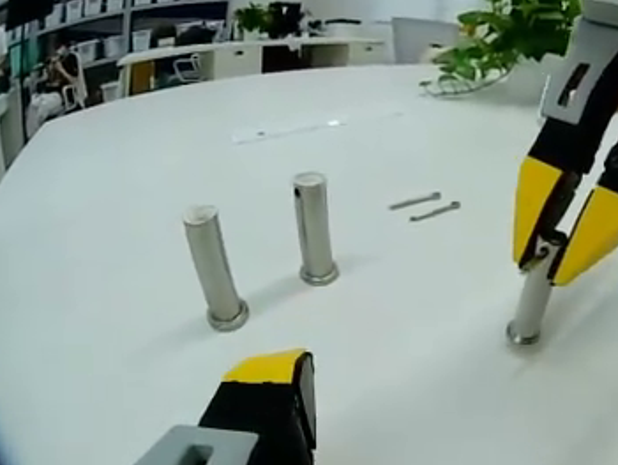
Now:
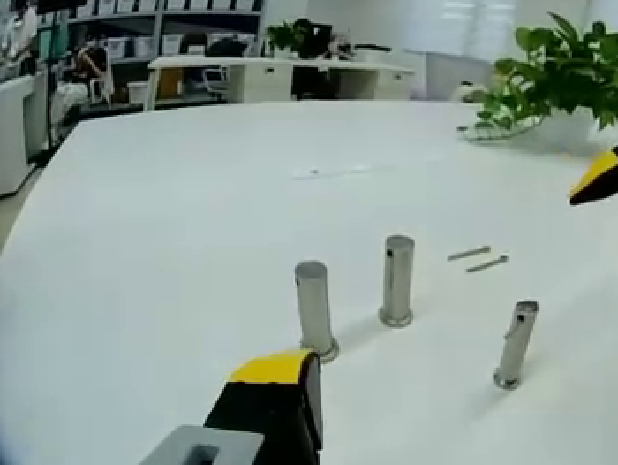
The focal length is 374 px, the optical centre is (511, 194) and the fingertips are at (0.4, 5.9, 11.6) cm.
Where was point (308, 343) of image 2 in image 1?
[212, 307]
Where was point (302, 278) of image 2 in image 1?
[189, 226]
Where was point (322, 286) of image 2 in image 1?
[212, 234]
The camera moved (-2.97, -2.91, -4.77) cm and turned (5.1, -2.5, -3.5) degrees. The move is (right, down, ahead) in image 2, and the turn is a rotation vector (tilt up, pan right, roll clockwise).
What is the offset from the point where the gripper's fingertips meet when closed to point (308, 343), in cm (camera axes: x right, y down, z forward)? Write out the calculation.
Same point in image 1: (212, 307)
Lens distortion: too large to triangulate
Depth by eye ≈ 19.4 cm
Right of the camera ≈ -12.7 cm
Down from the camera ≈ 9.2 cm
Offset = (right, down, depth) - fingertips = (-12.7, 9.2, 19.4) - (0.4, 5.9, 11.6) = (-13.1, 3.3, 7.8) cm
Would the fingertips close on that exact spot? no
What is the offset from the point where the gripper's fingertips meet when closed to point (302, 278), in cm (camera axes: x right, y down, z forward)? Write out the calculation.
Same point in image 1: (189, 226)
Lens distortion: too large to triangulate
Depth by eye ≈ 17.8 cm
Right of the camera ≈ -11.4 cm
Down from the camera ≈ 4.6 cm
Offset = (right, down, depth) - fingertips = (-11.4, 4.6, 17.8) - (0.4, 5.9, 11.6) = (-11.8, -1.3, 6.2) cm
Would the fingertips close on that exact spot? no
